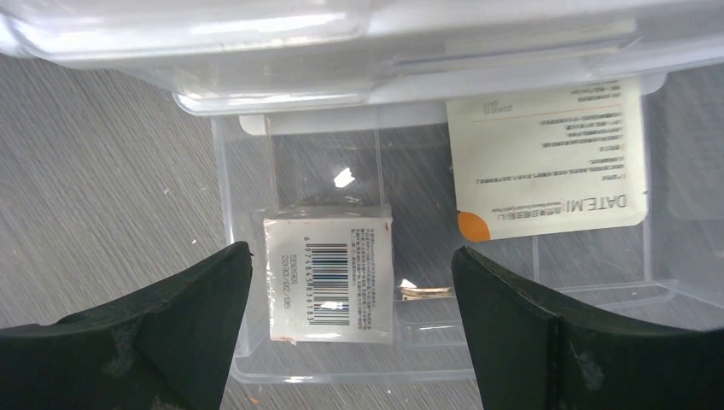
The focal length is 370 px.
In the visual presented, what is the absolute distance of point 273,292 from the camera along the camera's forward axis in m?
0.163

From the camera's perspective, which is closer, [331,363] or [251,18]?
[251,18]

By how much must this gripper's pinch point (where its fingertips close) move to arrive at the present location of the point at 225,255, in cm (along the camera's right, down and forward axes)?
(-4.2, -0.2, -2.4)

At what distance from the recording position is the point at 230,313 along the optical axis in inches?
4.95

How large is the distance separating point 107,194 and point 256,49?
19.5 cm

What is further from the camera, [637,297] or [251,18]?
[637,297]

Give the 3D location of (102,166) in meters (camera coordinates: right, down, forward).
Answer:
(-0.155, -0.026, 0.223)

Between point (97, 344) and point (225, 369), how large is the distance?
67 millimetres

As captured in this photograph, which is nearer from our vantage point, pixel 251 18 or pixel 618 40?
pixel 251 18

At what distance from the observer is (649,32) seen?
107 millimetres

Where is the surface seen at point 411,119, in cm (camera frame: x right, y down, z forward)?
(3.0, -5.1, 20.9)

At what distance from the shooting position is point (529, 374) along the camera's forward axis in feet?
0.276

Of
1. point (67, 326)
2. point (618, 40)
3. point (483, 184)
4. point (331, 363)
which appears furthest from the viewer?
point (331, 363)

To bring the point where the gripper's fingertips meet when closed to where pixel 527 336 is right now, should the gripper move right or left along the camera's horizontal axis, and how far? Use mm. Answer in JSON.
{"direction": "right", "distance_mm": 42}

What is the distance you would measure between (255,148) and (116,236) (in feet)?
0.339

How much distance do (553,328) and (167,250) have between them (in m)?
0.216

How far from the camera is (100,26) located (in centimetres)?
7.7

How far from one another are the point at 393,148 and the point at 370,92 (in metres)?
0.077

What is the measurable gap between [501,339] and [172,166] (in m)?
0.201

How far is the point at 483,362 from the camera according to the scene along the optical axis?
0.113 m

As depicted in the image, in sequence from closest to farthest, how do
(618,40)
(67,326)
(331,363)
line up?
(67,326), (618,40), (331,363)

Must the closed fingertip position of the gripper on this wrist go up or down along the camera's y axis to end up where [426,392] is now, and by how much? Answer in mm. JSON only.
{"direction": "down", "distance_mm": 92}

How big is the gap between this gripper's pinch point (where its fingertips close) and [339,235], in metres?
0.012

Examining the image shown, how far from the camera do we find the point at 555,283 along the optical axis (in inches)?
8.28

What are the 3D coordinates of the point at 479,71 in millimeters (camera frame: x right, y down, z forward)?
(42, -48, 127)

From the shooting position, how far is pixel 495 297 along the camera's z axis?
104 millimetres

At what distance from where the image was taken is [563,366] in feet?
0.231
